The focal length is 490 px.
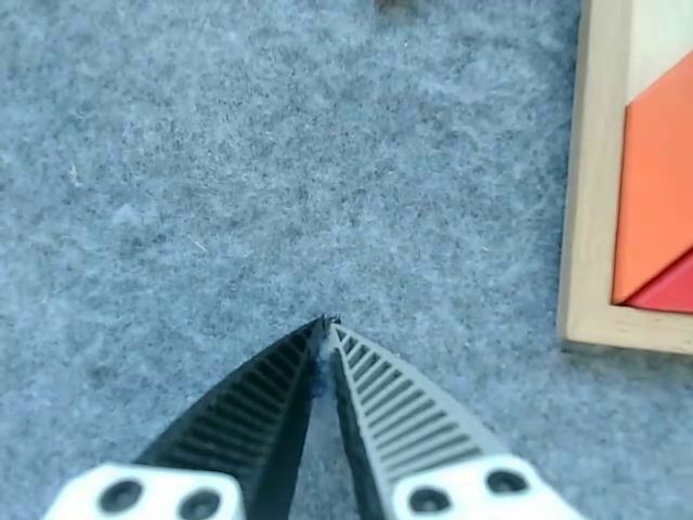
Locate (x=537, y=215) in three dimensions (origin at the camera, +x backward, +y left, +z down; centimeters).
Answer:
(-12.8, -5.0, -1.2)

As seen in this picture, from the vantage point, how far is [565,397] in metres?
0.12

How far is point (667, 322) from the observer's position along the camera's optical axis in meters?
0.12

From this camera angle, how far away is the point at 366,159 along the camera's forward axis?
0.13 metres

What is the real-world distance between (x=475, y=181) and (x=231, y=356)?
3.19 inches

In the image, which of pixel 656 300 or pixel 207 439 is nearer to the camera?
pixel 207 439

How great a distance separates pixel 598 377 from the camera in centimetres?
12.4

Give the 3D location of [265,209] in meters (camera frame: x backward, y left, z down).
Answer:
(-0.134, 0.022, -0.014)

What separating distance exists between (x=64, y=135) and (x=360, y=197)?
0.283 feet

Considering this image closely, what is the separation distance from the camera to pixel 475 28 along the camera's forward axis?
0.13m

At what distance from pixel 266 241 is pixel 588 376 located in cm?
9.0

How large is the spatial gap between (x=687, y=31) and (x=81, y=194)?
0.17 meters

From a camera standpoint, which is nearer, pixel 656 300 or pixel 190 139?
pixel 656 300

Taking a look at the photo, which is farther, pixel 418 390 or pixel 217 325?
pixel 217 325

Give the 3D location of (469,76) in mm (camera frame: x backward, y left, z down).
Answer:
(-131, -33, -49)

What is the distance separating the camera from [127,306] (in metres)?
0.14

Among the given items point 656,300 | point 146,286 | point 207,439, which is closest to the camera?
point 207,439

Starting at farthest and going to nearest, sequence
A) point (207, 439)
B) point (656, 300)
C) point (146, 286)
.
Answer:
point (146, 286)
point (656, 300)
point (207, 439)

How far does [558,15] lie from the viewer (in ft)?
0.43

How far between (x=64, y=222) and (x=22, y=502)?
3.08 inches

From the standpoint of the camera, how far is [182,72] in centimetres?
13.7

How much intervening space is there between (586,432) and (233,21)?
0.14 m

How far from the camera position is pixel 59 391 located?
136mm
